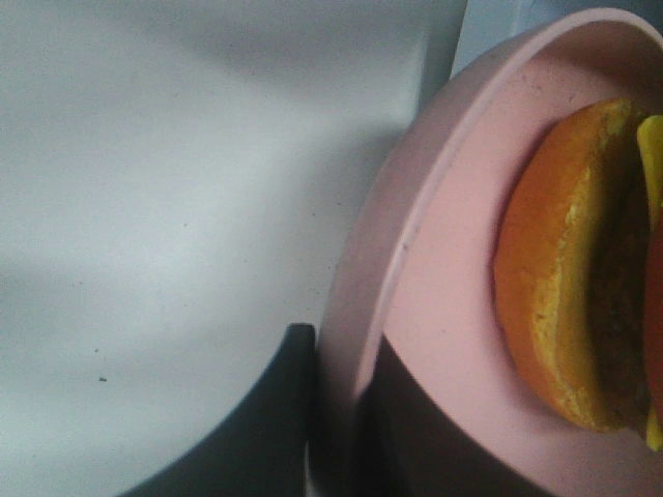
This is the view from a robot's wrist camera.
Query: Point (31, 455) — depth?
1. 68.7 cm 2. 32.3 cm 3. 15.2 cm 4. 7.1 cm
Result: 3
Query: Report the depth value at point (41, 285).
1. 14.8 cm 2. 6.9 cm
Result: 1
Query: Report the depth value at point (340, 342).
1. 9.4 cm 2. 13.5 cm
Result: 1
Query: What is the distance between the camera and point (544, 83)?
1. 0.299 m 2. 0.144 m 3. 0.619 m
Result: 2
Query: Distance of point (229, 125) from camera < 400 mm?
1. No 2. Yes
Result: 2
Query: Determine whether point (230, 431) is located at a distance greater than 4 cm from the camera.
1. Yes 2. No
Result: 1
